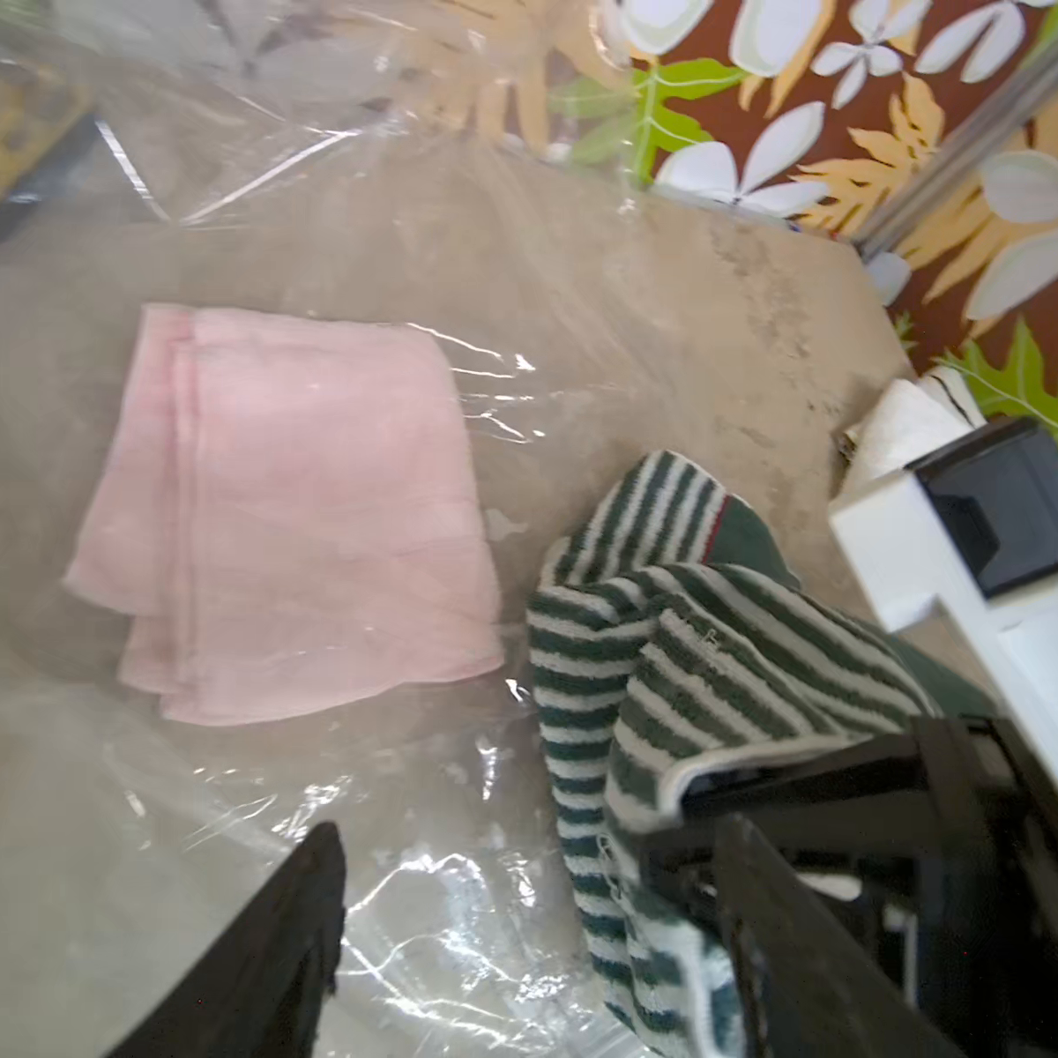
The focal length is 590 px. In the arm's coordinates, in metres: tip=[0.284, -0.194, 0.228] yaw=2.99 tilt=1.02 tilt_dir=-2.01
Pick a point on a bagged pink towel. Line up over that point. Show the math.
Bagged pink towel: pixel (294, 512)
Where the gripper would land: (341, 856)
Gap right in the picture ≈ -0.047 m
Gap up in the picture ≈ 0.145 m
Picture right, in the arm's axes = (cos(yaw), sin(yaw)) = (cos(2.99), sin(2.99)) = (-0.989, 0.151)
Picture up, in the arm's axes = (-sin(yaw), cos(yaw)) = (-0.151, -0.989)
Move = gap right × picture right + gap up × picture up = -0.047 × (-0.989, 0.151) + 0.145 × (-0.151, -0.989) = (0.025, -0.151) m
Goal = tip + move = (0.284, -0.194) + (0.025, -0.151) = (0.309, -0.345) m
Length of the move = √(0.025² + (-0.151)²) = 0.153 m
Lined up already (within 0.02 m)? 0.153 ≥ 0.02, so no
